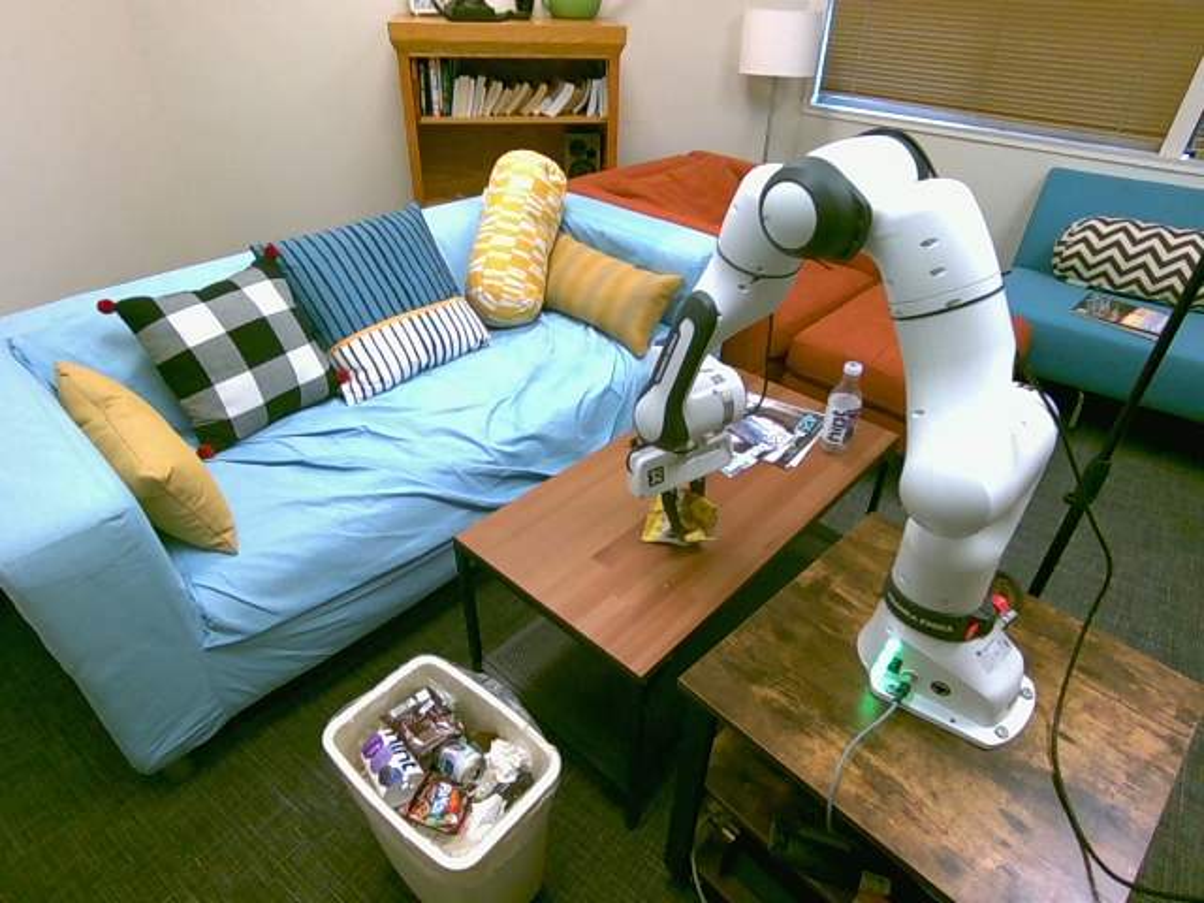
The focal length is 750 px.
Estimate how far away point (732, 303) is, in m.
0.94
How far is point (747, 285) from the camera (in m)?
0.93
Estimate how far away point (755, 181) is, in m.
0.88
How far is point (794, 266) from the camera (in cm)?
91.4
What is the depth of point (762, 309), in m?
0.96
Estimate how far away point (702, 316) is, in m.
0.96
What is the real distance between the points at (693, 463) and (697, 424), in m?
0.20
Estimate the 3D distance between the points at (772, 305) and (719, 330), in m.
0.07
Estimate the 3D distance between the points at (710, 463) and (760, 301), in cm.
39.4
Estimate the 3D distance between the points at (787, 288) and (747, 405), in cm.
22.2
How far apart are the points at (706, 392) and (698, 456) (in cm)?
20.6
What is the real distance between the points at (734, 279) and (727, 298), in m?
0.03
